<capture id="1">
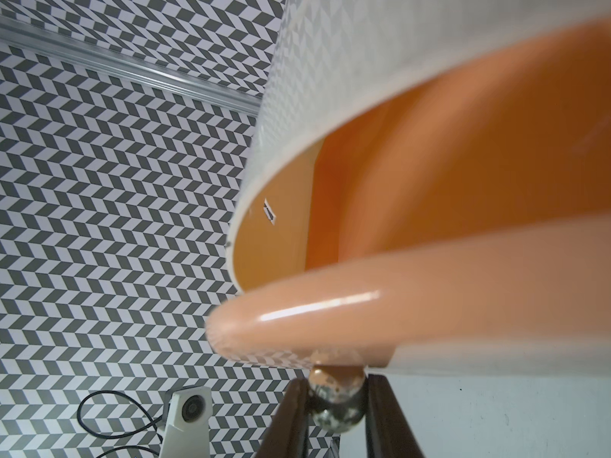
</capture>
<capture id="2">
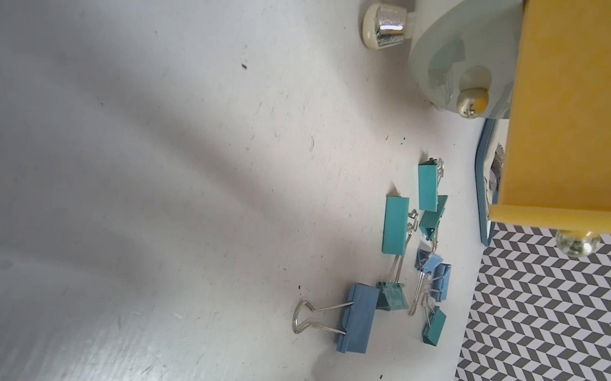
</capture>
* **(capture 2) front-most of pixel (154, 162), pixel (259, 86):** pixel (154, 162)
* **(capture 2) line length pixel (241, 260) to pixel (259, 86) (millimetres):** 82
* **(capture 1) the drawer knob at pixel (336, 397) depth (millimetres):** 72
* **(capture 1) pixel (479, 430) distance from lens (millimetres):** 232
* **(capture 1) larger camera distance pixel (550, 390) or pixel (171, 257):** pixel (171, 257)
